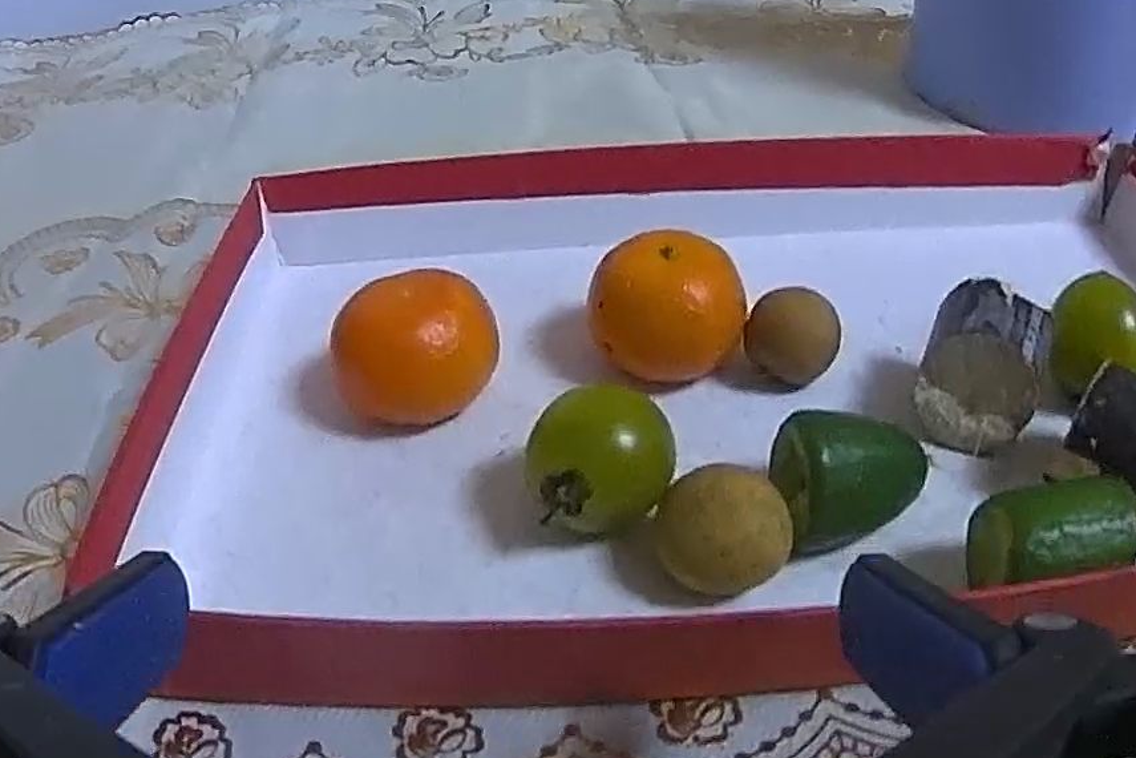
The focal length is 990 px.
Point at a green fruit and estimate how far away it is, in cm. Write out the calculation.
Location: (598, 460)
Opposite edges: (524, 459), (675, 459)
Apparent span = 675 - 524 = 151 px
Real span: about 3.3 cm
Depth = focal length * real span / apparent span = 990 * 3.3 / 151 = 21.6 cm
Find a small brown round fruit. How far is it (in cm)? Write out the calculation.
Location: (791, 339)
Opposite edges: (769, 375), (816, 292)
Apparent span = sqrt((816 - 769)^2 + (375 - 292)^2) = 95 px
Real span: about 2.6 cm
Depth = focal length * real span / apparent span = 990 * 2.6 / 95 = 27.1 cm
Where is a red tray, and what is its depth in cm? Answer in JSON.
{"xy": [362, 568], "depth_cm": 22.3}
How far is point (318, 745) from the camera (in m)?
0.18
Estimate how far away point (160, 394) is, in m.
0.24
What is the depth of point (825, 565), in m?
0.21
